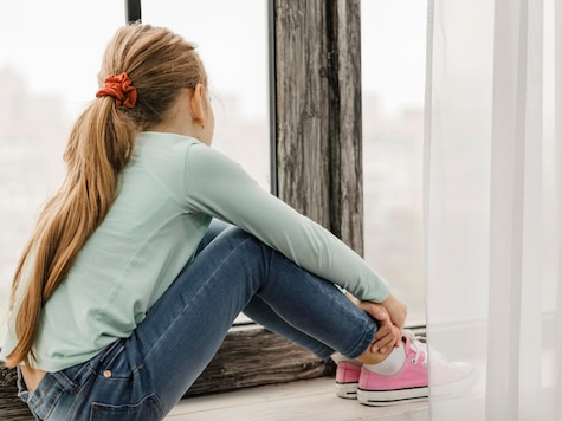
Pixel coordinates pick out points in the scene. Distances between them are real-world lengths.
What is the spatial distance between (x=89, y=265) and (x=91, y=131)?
0.22 metres

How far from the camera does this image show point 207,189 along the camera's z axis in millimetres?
1346

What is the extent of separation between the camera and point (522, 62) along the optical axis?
1.17m

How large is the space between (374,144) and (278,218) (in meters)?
0.53

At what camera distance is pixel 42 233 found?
4.35 ft

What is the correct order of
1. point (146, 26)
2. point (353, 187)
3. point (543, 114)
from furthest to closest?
1. point (353, 187)
2. point (146, 26)
3. point (543, 114)

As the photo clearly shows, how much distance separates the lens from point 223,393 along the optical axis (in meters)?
1.64

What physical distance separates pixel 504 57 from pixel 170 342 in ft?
2.14

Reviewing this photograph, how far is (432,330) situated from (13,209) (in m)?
0.77

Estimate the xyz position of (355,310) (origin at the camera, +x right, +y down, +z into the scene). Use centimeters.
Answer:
(13, 17, 145)

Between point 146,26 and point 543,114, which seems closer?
point 543,114

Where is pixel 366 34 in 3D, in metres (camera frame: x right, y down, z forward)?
(0.18, -0.38, 1.82)

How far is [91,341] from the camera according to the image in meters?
1.27

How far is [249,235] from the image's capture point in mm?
1395

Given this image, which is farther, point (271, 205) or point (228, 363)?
point (228, 363)

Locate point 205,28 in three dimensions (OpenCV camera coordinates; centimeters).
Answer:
(-15, -35, 164)

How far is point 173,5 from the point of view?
1602 mm

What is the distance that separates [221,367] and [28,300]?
0.46 meters

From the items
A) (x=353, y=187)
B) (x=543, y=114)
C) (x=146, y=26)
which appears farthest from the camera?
(x=353, y=187)

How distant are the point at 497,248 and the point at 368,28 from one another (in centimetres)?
77

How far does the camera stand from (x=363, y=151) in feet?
5.95

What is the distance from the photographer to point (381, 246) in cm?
185
